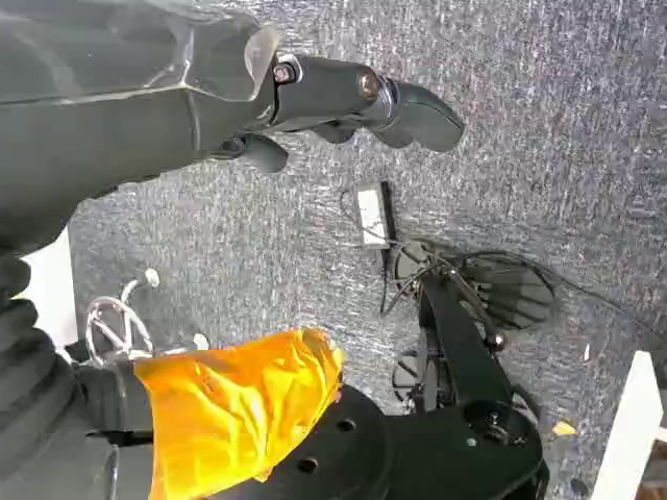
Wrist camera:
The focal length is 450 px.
How far is the spot at pixel <541, 195> away from the spot at pixel <599, 342>? Use cm. Answer in JSON.
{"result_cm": 21.5}
Does the spot at pixel <522, 303> or the spot at pixel <162, 256> sit farther from the camera? Answer in JSON.
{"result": "spot at pixel <162, 256>"}
What is the distance between the camera and the spot at pixel <541, 195>? Use cm. Answer in JSON.
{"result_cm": 59.0}
depth from camera for the spot at pixel <408, 243>
Use cm. Answer in JSON.
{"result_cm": 69.9}
The spot at pixel <599, 342>: more than 100 centimeters from the lens or not? Answer in JSON.
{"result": false}
